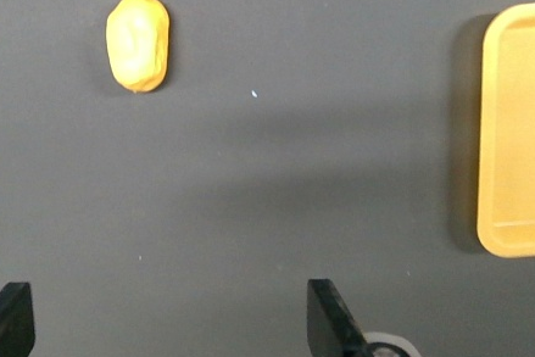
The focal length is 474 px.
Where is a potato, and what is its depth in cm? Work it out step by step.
Position in the image: (137, 42)
Endpoints: (106, 42), (168, 42)
Size in the image = 168 − 106 = 62 px
Physical size ≈ 5.9 cm
Distance from the camera = focal length × physical size ÷ size in the image = 474 × 5.9 ÷ 62 = 45.1 cm
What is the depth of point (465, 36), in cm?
47.6
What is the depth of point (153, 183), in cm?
51.6
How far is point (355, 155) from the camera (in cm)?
50.5
